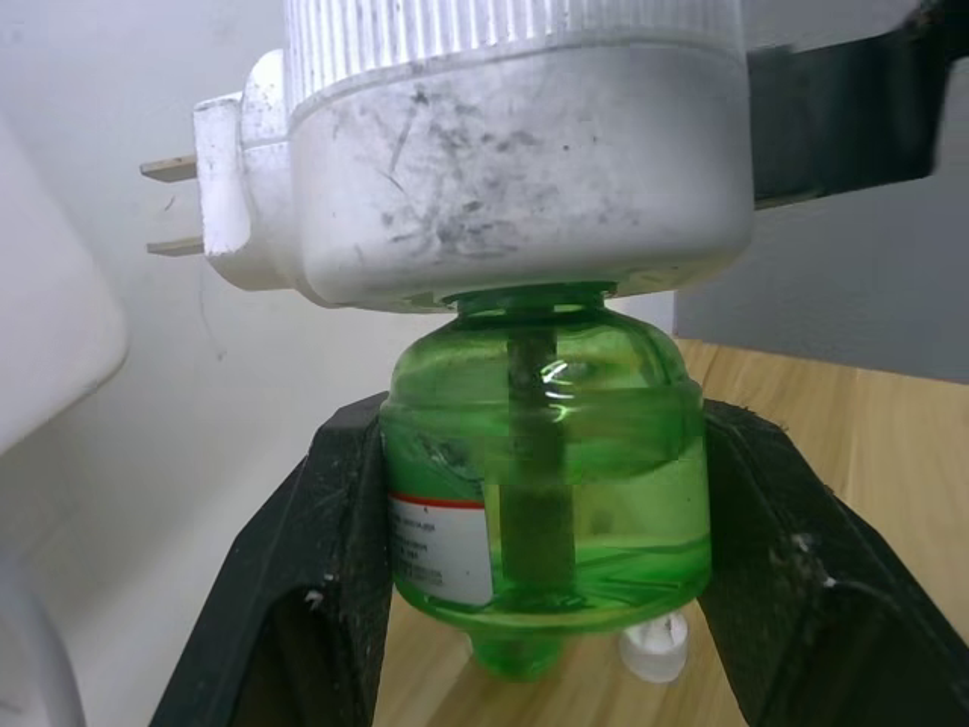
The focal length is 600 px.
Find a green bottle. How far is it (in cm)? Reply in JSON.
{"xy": [542, 420], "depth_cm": 6.5}
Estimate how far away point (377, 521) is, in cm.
7.5
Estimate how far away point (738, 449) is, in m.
0.074
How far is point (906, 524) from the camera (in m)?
0.303
